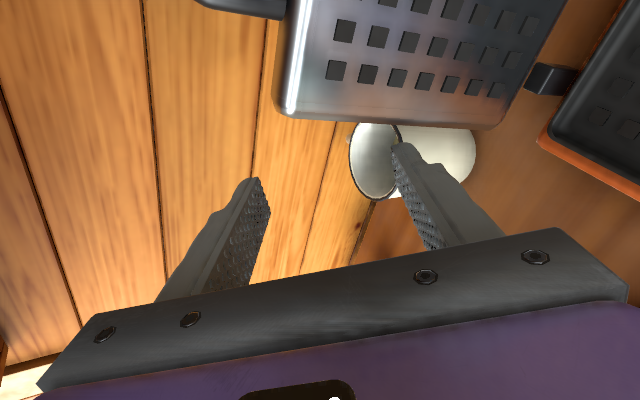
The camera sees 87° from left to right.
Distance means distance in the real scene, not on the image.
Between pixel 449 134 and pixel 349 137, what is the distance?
4.68 inches

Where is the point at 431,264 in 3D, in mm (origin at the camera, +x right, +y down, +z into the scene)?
(23, 13, 70)

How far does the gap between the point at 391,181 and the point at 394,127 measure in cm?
10.0

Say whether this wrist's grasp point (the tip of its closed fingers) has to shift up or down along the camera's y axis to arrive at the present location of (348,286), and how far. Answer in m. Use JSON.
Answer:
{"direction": "down", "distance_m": 0.028}

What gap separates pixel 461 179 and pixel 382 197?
9.9 cm

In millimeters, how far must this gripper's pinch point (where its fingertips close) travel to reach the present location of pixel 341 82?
57

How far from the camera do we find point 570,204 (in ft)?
0.975

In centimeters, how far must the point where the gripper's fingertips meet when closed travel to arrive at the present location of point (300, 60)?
6.5

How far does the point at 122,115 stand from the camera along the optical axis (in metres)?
0.329

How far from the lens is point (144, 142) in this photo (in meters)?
0.354

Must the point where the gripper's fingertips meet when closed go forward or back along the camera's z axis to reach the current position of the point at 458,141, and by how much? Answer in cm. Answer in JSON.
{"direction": "forward", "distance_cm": 16.9}

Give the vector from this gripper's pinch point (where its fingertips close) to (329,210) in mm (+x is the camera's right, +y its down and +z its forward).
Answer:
(11, 28, 367)

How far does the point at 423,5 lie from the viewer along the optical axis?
0.178m

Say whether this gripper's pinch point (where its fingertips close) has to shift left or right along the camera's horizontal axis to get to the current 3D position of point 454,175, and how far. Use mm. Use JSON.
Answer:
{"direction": "right", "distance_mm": 141}

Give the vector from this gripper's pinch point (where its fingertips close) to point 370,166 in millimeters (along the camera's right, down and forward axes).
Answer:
(56, -30, 221)

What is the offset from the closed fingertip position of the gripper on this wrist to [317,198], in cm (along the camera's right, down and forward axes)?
(-0.8, 0.8, 34.2)

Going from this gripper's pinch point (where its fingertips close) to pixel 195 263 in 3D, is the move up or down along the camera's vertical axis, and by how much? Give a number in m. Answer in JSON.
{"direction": "down", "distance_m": 0.032}

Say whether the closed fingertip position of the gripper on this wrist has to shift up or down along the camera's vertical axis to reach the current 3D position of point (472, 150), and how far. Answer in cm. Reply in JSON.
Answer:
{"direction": "up", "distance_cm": 4.3}

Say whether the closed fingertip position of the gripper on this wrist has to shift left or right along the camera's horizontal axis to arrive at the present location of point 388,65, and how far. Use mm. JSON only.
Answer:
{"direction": "right", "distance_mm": 35}

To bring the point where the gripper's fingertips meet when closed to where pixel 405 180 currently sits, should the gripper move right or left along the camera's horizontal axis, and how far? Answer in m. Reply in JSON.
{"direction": "right", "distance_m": 0.032}
